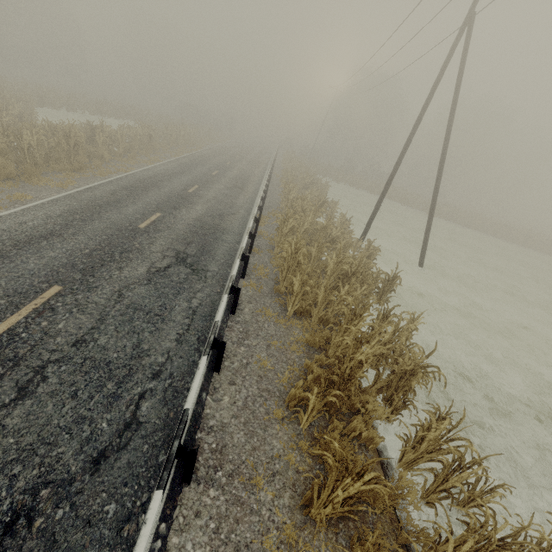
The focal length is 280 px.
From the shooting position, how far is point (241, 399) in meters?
5.39

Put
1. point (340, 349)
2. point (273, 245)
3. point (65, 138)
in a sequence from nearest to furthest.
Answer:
1. point (340, 349)
2. point (273, 245)
3. point (65, 138)

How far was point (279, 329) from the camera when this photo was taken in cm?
754

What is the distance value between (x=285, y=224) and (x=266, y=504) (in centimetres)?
881

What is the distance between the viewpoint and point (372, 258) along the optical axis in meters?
13.6

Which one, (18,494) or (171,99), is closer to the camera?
(18,494)

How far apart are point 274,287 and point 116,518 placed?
641 centimetres

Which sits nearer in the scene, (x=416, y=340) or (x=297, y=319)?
(x=297, y=319)

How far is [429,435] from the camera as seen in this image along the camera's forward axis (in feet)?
15.9

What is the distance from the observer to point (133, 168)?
54.9ft

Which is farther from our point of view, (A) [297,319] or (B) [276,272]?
(B) [276,272]

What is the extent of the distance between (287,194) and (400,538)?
15665 millimetres

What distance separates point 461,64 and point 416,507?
52.4 feet

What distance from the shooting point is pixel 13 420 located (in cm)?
386

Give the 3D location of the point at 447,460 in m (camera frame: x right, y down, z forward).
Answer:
(2.75, 2.96, 4.43)

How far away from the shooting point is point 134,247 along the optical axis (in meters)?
8.62

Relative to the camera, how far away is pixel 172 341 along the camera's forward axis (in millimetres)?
5898

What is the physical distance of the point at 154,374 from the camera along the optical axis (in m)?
5.12

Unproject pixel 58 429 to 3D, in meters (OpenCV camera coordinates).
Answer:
(-3.10, 2.19, 3.93)

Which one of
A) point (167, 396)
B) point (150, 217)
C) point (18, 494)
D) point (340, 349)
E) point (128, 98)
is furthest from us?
point (128, 98)

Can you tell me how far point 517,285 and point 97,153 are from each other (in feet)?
95.7
